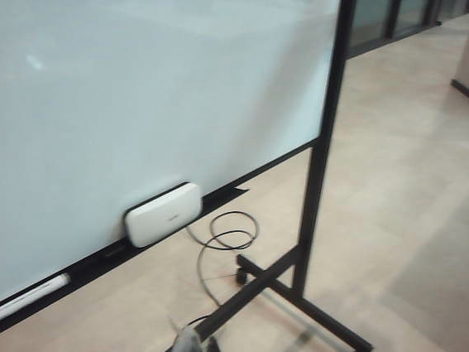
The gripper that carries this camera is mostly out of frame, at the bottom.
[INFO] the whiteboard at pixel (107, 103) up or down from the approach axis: down
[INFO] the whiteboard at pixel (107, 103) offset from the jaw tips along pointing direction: 38.5 centimetres
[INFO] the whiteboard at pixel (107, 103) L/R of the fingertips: left
